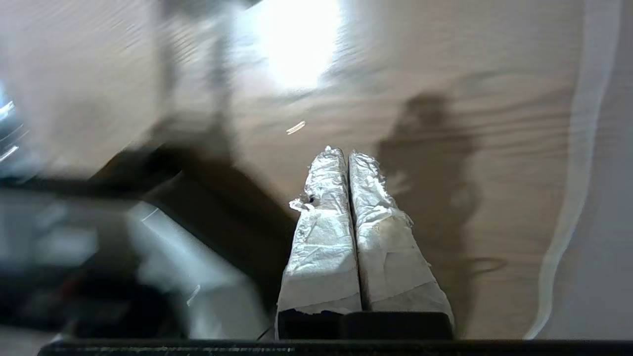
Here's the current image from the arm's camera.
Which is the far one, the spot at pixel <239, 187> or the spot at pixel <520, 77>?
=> The spot at pixel <239, 187> is the farther one.
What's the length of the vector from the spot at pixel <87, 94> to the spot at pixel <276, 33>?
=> Roughly 35.2 cm in a straight line.
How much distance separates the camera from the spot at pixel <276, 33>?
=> I'd estimate 49.5 cm.
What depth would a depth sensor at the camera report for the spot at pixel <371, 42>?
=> The depth is 48.6 cm.
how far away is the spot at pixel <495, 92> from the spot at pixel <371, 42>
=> Around 20.6 cm.
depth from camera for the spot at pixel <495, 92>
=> Maybe 49.0 cm.
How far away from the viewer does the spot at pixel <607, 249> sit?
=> It's 54.5 cm away.
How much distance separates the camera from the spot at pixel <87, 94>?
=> Estimated at 55.6 cm.
